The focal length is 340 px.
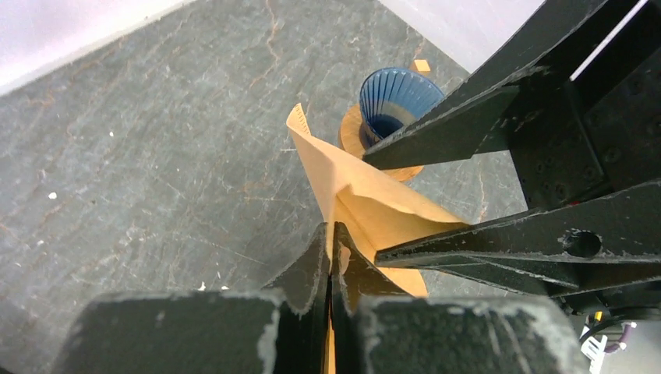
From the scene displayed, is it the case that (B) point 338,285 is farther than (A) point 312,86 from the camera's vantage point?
No

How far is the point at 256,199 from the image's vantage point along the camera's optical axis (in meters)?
0.448

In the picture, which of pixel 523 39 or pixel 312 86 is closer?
pixel 523 39

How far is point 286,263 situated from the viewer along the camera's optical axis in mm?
425

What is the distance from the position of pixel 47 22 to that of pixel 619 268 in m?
0.609

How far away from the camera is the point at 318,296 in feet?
0.241

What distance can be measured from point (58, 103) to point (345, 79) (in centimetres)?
40.8

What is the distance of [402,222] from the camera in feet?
0.502

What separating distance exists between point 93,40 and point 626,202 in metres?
0.612

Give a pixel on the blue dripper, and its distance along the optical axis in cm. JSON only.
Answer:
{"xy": [394, 101], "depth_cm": 35.2}

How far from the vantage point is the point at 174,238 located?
1.322 feet

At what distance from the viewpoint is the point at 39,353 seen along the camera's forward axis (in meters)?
0.329

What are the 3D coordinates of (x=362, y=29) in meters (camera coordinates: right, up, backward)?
(0.049, 0.296, -0.630)

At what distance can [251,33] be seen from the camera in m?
0.558

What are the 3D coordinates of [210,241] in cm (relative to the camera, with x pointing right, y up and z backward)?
(-15.4, -6.5, -41.1)

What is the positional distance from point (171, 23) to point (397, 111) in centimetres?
40.4

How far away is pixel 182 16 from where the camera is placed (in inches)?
21.04

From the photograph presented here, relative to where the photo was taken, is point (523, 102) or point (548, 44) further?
point (523, 102)
